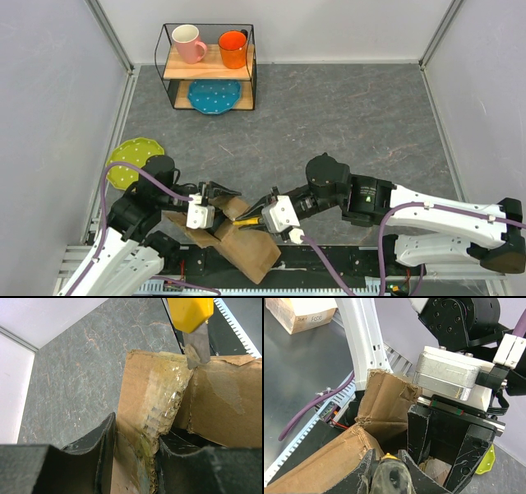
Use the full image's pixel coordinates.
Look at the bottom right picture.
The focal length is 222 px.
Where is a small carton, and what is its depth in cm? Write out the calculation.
Pixel: (300, 310)
Edge pixels: (270, 312), (334, 312)
Apparent size = 334 - 270 = 64 px
Actual size ≈ 15.5 cm
Depth = focal length · actual size / apparent size = 222 · 15.5 / 64 = 53.8 cm
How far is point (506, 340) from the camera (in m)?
0.14
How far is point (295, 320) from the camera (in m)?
0.51
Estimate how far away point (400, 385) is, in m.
0.22
